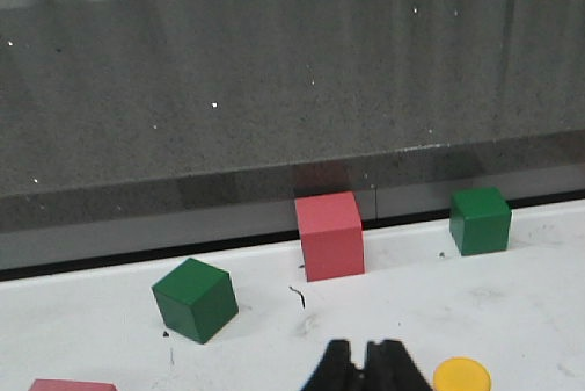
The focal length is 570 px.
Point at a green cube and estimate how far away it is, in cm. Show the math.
Pixel: (194, 297)
Edges: (165, 324), (228, 275)
Span in the image = √((228 - 165)² + (324 - 275)²) = 80 px
Physical span ≈ 7.4 cm
Depth = focal length × physical span / span in the image = 570 × 7.4 / 80 = 52.7 cm
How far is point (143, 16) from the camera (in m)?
0.93
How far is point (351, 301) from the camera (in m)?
0.54
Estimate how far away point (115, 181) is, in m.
0.54
